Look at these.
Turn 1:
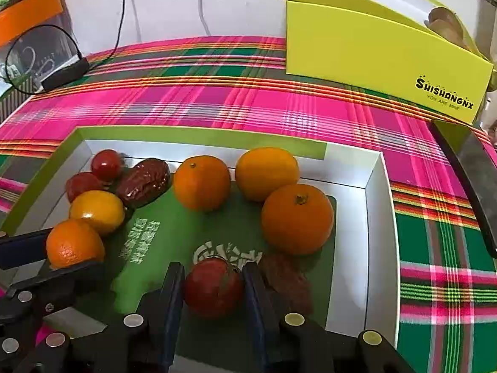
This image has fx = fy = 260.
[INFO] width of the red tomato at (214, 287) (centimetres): 2.4
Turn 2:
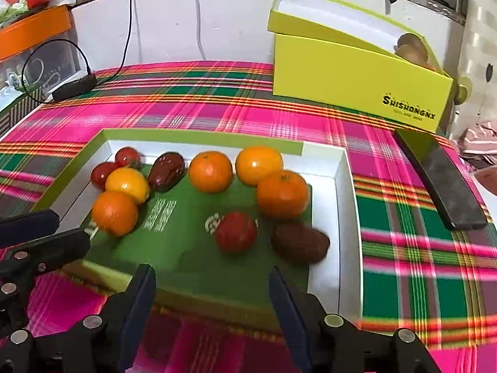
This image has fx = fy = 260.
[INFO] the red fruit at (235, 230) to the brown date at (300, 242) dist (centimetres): 4.3
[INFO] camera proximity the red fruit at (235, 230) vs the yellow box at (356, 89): red fruit
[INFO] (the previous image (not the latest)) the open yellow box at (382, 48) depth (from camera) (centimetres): 20.1
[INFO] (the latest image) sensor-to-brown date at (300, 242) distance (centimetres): 15.8
